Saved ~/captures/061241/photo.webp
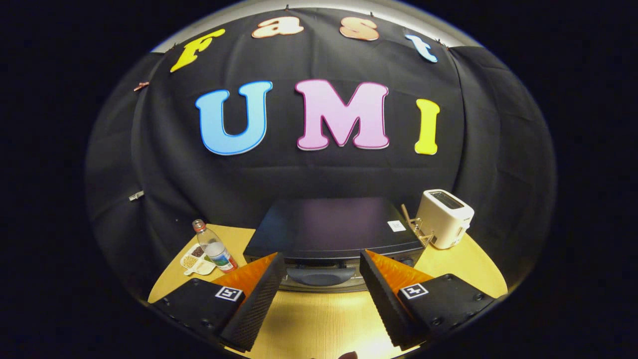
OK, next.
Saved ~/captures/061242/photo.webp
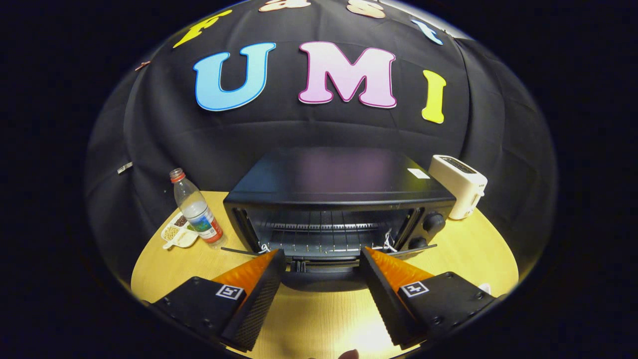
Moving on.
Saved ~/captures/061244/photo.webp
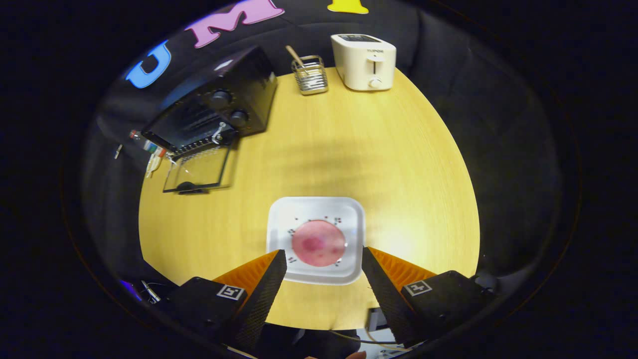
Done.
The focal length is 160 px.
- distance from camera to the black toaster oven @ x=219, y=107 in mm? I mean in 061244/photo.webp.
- The black toaster oven @ x=219, y=107 lies at roughly 230 mm from the camera.
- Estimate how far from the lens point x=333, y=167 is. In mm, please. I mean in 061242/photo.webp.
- The z-distance from the camera to point x=333, y=167 is 260 mm.
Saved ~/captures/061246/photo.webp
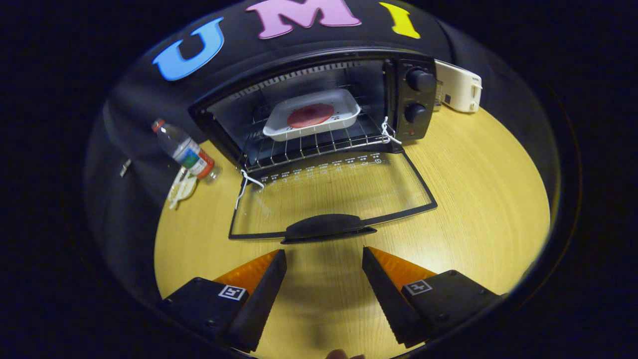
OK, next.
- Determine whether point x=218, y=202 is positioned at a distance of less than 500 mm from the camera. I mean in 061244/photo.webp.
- yep
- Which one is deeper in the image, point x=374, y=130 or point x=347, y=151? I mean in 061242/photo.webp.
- Of point x=347, y=151 and point x=374, y=130, the more distant from the viewpoint is point x=374, y=130.
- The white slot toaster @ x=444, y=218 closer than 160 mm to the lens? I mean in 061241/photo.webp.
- nope
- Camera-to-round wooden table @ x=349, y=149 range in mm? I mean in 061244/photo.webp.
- The round wooden table @ x=349, y=149 lies at roughly 314 mm from the camera.
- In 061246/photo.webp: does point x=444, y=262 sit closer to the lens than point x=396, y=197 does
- yep
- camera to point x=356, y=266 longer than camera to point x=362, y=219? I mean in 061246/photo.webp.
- nope
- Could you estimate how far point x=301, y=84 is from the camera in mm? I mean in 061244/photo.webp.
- The distance between the lens and point x=301, y=84 is 378 mm.
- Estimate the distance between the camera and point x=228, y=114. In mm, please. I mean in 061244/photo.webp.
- Point x=228, y=114 is at a depth of 265 mm.
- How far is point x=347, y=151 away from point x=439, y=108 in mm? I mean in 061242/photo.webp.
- The distance from point x=347, y=151 to point x=439, y=108 is 594 mm.
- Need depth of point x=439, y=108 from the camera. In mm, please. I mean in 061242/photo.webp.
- Relative to the camera, point x=439, y=108 sits at a depth of 504 mm.
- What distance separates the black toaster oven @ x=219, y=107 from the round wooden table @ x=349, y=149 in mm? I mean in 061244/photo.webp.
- Straight-line distance, the black toaster oven @ x=219, y=107 to the round wooden table @ x=349, y=149: 284 mm.
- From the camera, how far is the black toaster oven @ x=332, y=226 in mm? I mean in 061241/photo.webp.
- Relative to the camera, the black toaster oven @ x=332, y=226 sits at a depth of 322 mm.
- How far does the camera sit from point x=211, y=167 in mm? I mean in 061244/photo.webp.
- The depth of point x=211, y=167 is 365 mm.
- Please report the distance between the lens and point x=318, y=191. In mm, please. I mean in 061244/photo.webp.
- Measured from the camera, point x=318, y=191 is 289 mm away.
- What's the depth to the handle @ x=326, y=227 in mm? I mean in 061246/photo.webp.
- In camera coordinates, the handle @ x=326, y=227 has a depth of 207 mm.
